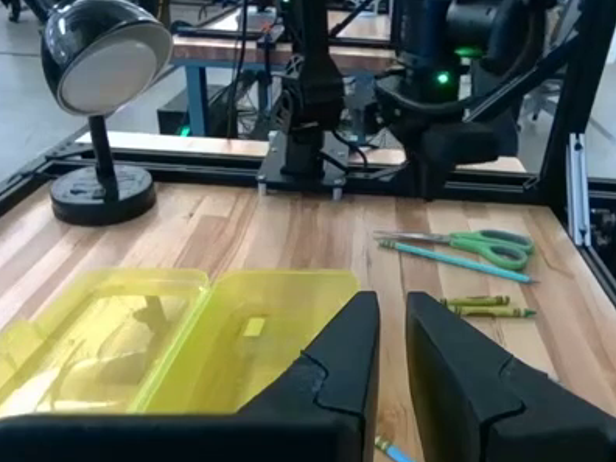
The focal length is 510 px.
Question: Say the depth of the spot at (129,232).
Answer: I'd estimate 63.5 centimetres.

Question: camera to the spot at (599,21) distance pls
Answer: It's roughly 58.6 centimetres from the lens.

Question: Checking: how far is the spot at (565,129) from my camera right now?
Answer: Somewhere near 66.1 centimetres.

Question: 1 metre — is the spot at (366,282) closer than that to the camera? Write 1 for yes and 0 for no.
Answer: 1

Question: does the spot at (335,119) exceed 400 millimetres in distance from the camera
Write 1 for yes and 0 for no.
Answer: 1

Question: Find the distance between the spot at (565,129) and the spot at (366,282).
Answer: It's about 36.7 centimetres.

